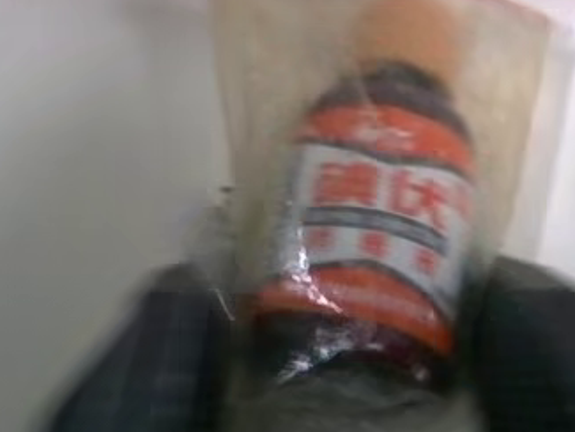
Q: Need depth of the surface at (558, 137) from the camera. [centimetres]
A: Around 11.8 cm.
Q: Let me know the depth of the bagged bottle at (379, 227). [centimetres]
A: 8.5 cm or so.
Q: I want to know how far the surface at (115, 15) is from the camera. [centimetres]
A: It's about 13.9 cm away.
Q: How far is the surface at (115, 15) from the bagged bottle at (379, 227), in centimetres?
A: roughly 8.2 cm
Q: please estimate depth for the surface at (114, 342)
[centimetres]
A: Somewhere near 7.1 cm.
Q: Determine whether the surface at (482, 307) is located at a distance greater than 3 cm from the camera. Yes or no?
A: Yes
